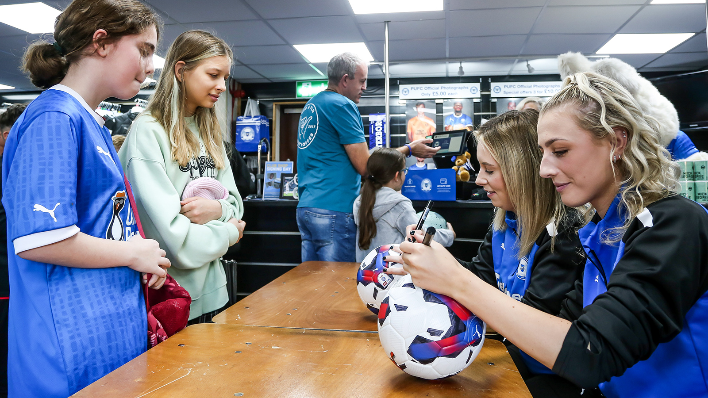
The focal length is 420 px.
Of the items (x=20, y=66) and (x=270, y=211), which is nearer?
(x=20, y=66)

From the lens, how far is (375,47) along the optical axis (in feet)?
17.9

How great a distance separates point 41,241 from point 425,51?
5.64 meters

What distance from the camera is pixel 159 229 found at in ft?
4.12

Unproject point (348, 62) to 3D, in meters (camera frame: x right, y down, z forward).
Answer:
(-0.03, -0.83, 2.52)

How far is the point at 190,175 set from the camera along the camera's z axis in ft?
4.80

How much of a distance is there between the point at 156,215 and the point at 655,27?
585 centimetres

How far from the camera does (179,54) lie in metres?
1.46

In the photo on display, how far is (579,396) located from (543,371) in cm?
11

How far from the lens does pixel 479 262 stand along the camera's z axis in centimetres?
149

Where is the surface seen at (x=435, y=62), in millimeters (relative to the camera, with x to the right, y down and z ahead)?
(1235, -2065, 6281)

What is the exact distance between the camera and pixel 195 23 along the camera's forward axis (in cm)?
470

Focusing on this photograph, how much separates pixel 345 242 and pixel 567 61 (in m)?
1.66

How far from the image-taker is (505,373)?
2.89 feet

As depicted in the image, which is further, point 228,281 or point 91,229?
point 228,281

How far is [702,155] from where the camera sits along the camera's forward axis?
240 cm

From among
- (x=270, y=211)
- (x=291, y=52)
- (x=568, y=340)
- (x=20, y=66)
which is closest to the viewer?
(x=568, y=340)

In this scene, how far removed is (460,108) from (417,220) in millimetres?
4974

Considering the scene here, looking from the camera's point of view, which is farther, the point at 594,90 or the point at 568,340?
the point at 594,90

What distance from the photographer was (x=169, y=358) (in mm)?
938

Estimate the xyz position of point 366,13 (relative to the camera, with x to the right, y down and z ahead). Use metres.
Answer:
(0.13, -1.96, 4.38)

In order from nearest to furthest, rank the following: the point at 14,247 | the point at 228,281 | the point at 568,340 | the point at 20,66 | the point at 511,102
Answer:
the point at 568,340 < the point at 14,247 < the point at 20,66 < the point at 228,281 < the point at 511,102

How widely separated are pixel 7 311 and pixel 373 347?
1836mm
